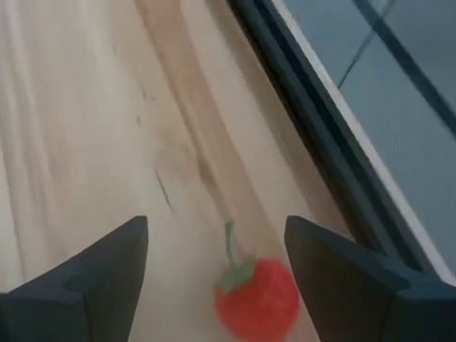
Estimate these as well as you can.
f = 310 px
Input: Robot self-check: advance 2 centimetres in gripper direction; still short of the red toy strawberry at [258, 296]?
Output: no
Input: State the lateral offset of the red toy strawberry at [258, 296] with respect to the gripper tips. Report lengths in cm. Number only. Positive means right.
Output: +1.8
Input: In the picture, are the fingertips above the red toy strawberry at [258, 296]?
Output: yes
